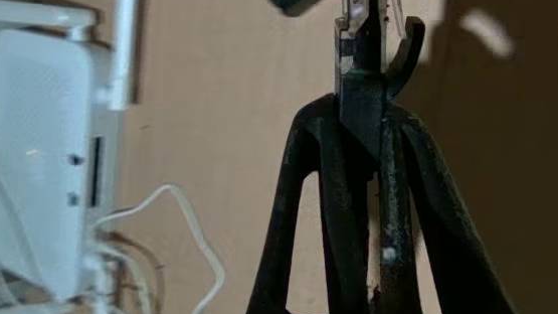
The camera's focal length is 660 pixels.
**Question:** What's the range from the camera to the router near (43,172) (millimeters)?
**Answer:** 534 millimeters

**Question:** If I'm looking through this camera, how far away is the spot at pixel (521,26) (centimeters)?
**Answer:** 33.6 centimeters

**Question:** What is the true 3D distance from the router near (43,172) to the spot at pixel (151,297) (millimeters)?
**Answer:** 133 millimeters

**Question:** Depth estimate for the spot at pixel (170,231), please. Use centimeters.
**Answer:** 51.0 centimeters

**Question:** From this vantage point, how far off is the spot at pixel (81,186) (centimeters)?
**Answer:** 51.2 centimeters

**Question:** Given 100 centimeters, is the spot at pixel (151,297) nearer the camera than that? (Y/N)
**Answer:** Y

